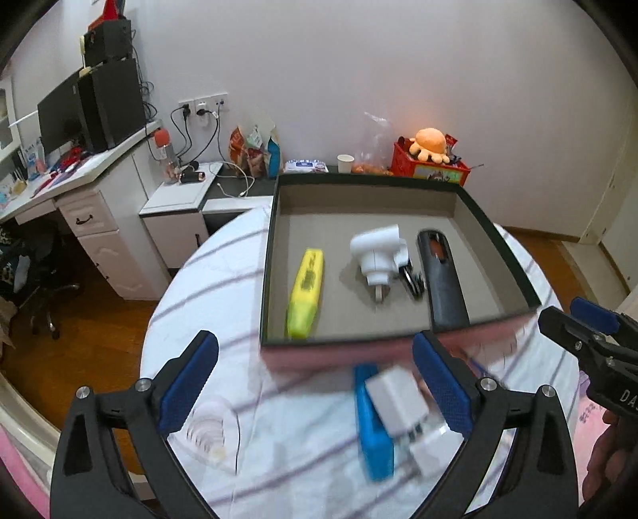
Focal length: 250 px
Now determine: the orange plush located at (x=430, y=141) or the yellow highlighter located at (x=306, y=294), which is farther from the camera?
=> the orange plush
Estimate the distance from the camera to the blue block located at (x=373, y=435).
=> 14.8 cm
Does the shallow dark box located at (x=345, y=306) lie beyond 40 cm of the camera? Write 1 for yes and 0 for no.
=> 0
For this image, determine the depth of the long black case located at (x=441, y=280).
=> 24.7 cm
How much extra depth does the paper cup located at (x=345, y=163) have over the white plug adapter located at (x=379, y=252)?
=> 78.3 cm
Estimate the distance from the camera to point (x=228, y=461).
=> 13.7 cm
